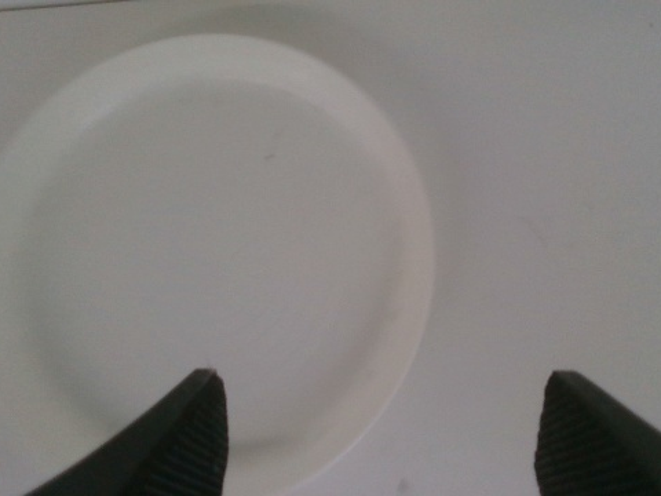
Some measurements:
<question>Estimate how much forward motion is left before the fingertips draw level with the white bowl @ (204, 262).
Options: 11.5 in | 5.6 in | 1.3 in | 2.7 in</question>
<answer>5.6 in</answer>
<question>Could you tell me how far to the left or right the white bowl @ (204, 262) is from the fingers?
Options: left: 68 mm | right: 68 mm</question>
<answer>left: 68 mm</answer>
